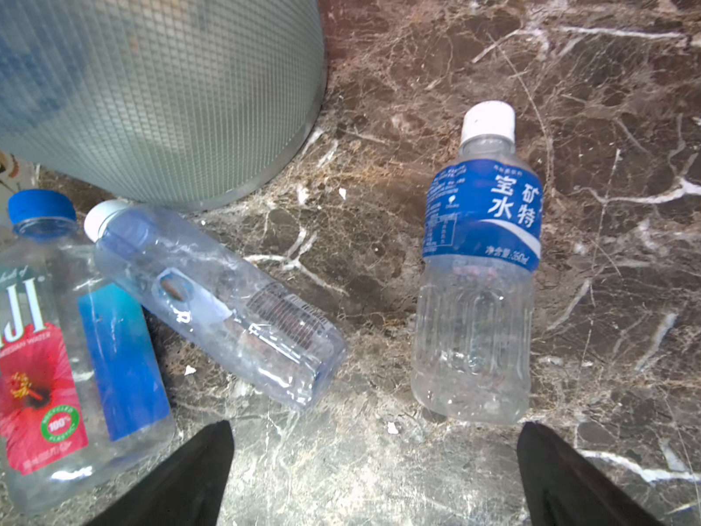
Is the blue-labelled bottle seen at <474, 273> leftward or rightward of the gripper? right
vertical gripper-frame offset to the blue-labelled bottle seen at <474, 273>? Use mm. up: 21
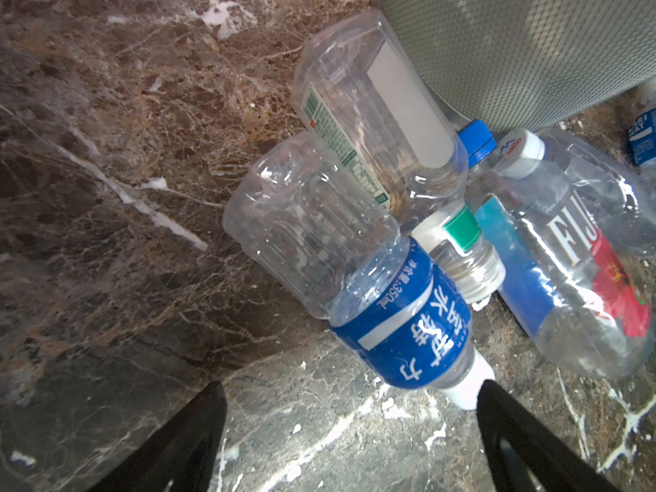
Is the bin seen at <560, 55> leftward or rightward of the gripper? right
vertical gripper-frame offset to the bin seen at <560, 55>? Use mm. up: 104
